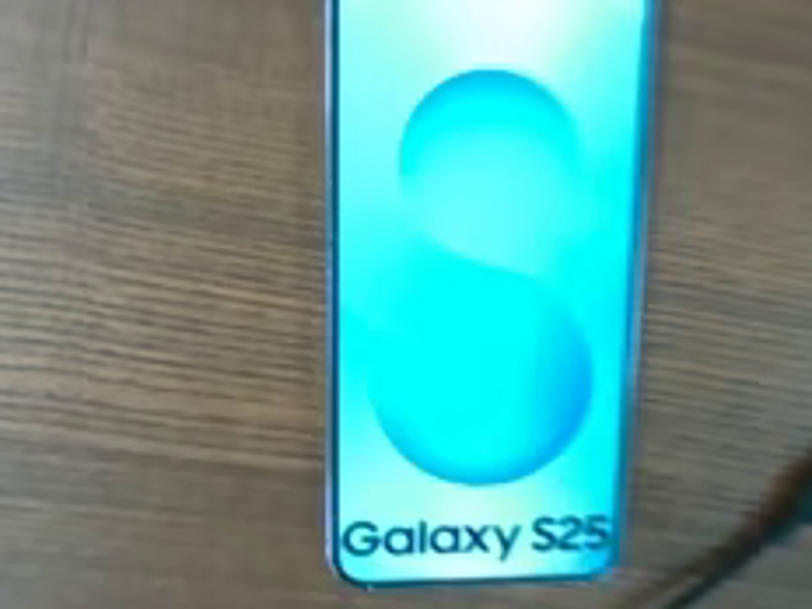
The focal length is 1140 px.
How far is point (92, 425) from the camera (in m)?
0.255
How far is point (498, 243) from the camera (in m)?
0.254
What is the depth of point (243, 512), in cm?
26.6
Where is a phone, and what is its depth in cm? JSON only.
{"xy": [491, 36], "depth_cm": 24.3}
